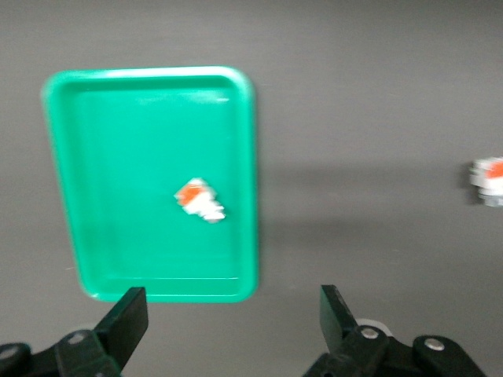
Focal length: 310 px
**Question:** Grasp planning: width of the green tray at (118, 156) in cm? Use a full sentence.
**Answer:** The breadth of the green tray at (118, 156) is about 27.3 cm.

**Question:** Whats the length of the orange block at (200, 200)
Give it in cm. Use a full sentence.
**Answer:** At its longest, the orange block at (200, 200) measures roughly 6.5 cm.

**Question:** Checking: how far is the orange block at (200, 200) from my camera right now in cm? Use a full sentence.
**Answer:** As far as I can tell, the orange block at (200, 200) is 41.1 cm from the camera.

**Question:** Quick check: width of the orange block at (200, 200) in cm? Use a full sentence.
**Answer:** Measured across, the orange block at (200, 200) comes to 4.4 cm.

